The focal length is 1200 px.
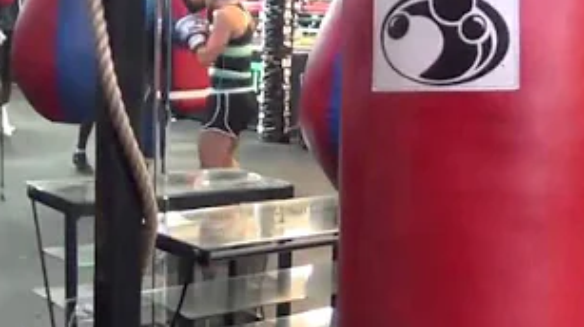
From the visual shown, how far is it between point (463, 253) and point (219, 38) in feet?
14.5

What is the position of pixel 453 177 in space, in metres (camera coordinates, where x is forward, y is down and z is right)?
(1.37, 0.02, 0.19)

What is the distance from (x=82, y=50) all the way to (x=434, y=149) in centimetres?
201

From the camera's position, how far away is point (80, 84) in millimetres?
3244

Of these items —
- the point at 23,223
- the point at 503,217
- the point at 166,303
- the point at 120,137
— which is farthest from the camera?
the point at 23,223

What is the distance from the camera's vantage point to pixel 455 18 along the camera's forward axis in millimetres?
1357

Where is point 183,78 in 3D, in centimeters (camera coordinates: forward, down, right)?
(533, -38, -48)

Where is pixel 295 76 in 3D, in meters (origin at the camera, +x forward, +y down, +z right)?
(9.89, -0.72, 0.03)

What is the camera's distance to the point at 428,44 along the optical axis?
1.37m

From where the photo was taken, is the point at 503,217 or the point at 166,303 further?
the point at 166,303

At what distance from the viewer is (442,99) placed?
1374 millimetres

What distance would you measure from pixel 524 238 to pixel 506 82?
0.60 feet

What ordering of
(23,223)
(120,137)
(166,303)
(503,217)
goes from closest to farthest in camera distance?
(503,217), (120,137), (166,303), (23,223)

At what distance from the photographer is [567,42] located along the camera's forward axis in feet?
4.58

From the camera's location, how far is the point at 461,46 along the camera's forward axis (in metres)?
1.36

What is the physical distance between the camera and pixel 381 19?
4.66 feet

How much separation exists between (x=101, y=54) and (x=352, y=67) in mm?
810

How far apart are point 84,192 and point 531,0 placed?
9.60 feet

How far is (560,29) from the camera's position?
4.55ft

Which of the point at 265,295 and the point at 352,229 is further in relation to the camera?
the point at 265,295

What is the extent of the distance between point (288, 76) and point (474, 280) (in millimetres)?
8493

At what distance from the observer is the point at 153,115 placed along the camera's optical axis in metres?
3.38
